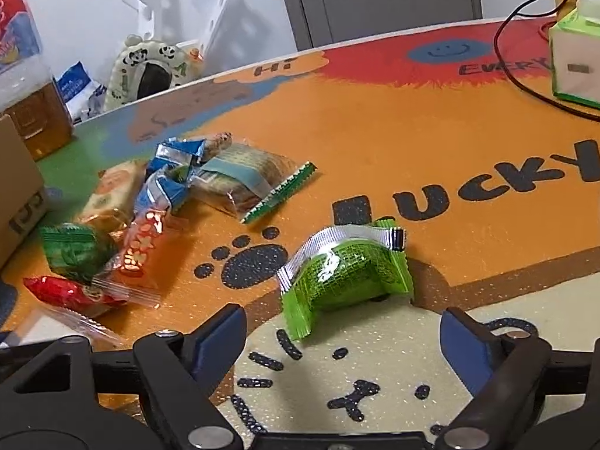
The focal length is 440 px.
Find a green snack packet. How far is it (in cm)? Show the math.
Location: (345, 267)
Edge pixels: (282, 296), (404, 246)
Apparent size = sqrt((404 - 282)^2 + (296 - 246)^2) = 132 px
Physical size ≈ 5.6 cm
Distance = focal length * physical size / apparent size = 440 * 5.6 / 132 = 18.7 cm
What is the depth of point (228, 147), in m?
0.305
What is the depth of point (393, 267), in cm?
17.7
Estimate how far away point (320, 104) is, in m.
0.387
